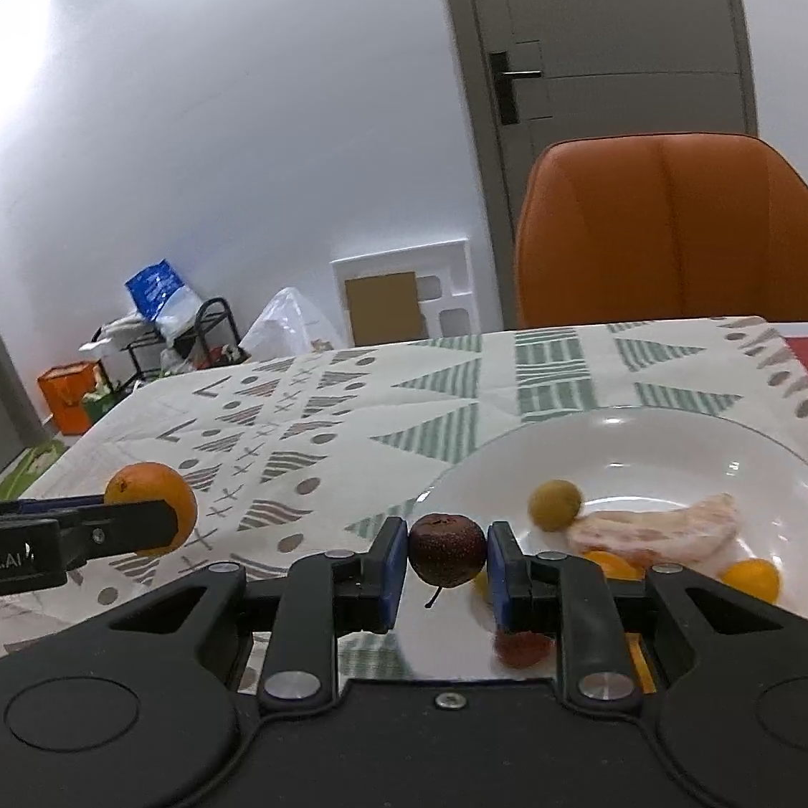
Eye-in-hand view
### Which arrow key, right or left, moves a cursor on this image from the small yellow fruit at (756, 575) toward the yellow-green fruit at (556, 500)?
left

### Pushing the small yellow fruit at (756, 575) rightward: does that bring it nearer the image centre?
no

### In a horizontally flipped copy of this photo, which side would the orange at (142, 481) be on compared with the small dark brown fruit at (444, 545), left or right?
right

